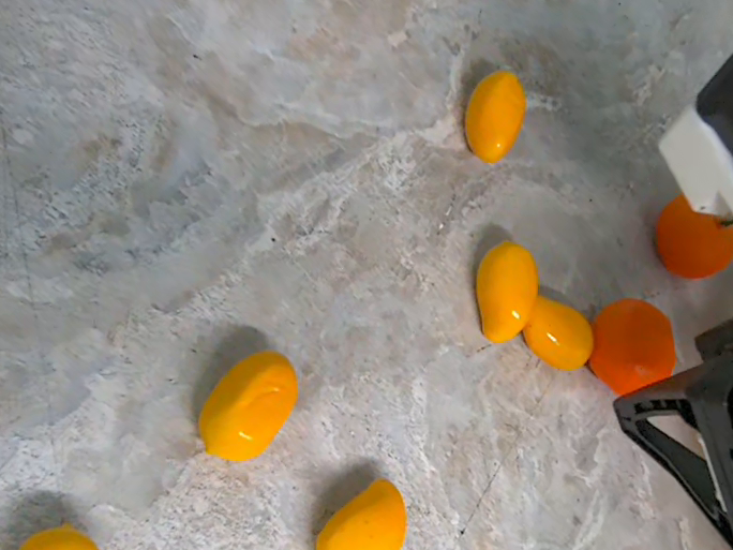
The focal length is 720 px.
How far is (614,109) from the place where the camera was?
387 millimetres

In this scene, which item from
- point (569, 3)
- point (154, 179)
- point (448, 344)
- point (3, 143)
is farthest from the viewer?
point (569, 3)

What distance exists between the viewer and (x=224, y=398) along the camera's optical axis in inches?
8.96

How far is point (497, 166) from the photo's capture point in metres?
0.33

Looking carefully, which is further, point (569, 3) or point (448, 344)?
point (569, 3)

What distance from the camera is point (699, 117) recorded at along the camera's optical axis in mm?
212

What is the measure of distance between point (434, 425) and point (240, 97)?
0.448 feet

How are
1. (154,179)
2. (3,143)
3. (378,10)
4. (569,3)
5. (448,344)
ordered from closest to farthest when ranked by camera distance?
(3,143), (154,179), (448,344), (378,10), (569,3)

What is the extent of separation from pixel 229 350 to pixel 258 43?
10.9 centimetres

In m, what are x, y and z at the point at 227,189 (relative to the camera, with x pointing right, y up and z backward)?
(-0.048, 0.026, -0.264)

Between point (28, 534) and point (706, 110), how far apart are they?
22.6 centimetres

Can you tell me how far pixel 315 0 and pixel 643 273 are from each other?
20.5 centimetres

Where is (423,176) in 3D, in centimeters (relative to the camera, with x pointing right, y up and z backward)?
(2.5, 3.7, -31.1)

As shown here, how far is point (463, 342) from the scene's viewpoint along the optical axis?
302 mm

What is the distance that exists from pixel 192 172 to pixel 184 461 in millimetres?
92

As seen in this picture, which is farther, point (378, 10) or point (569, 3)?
point (569, 3)

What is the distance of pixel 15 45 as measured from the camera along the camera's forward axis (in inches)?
9.45

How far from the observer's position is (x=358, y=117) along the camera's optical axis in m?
0.30

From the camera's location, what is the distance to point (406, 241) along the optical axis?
0.30m

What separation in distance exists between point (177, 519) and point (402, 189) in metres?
0.15

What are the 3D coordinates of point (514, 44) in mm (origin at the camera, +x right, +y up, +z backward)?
(72, 100, -358)

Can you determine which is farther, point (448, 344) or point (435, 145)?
point (435, 145)

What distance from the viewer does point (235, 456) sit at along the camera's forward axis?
0.23m
